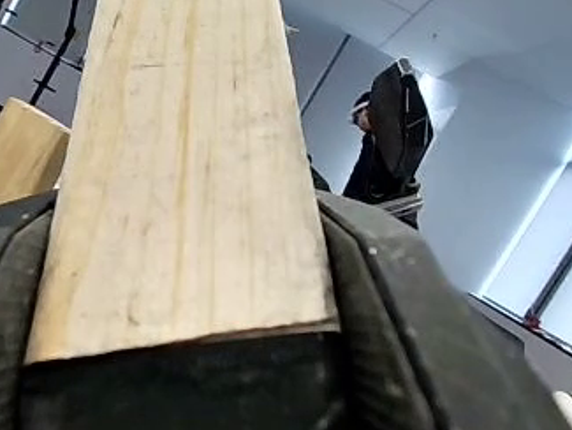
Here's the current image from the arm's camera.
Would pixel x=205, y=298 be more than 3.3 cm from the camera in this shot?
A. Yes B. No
A.
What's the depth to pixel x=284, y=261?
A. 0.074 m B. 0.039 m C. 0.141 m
A.
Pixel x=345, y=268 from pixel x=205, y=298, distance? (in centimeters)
1.9 cm.
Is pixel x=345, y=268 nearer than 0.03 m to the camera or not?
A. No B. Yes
A.
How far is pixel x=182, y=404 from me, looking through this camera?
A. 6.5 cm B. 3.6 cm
A.
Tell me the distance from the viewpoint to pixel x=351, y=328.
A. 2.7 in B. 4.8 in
A.
